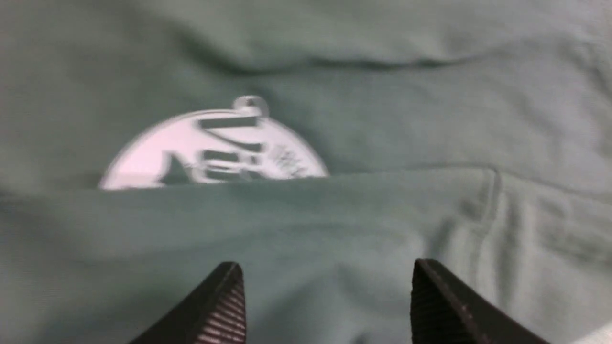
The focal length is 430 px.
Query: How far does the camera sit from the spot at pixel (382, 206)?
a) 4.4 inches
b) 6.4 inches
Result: b) 6.4 inches
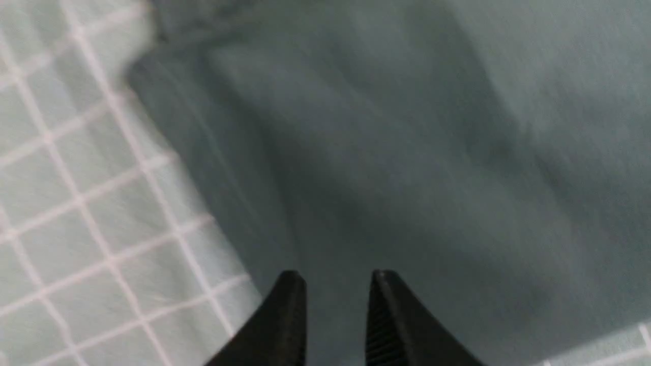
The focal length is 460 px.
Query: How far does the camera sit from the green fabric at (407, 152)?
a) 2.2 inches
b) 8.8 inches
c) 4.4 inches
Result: b) 8.8 inches
